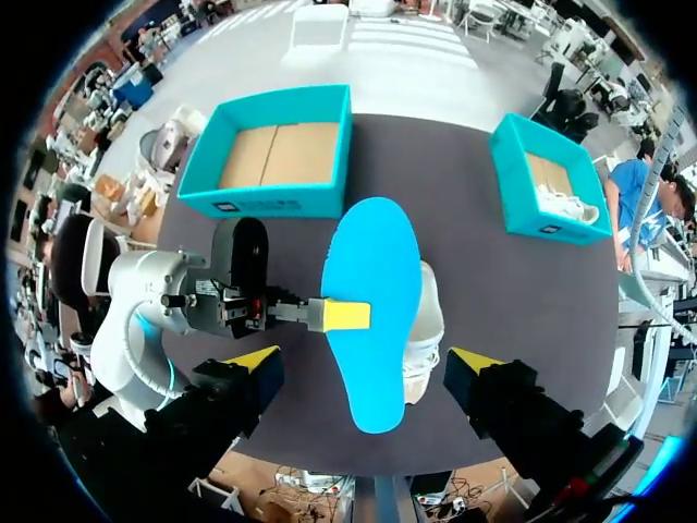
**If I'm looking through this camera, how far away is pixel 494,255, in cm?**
48.9 centimetres, roughly.

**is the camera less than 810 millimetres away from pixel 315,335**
yep

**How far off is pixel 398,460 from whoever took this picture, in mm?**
Depth: 411 millimetres.

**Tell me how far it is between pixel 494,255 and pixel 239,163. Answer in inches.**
Close to 27.9 inches.

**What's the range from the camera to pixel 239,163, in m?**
I'd say 0.519 metres.

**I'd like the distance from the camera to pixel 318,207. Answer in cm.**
I'd say 44.6 centimetres.

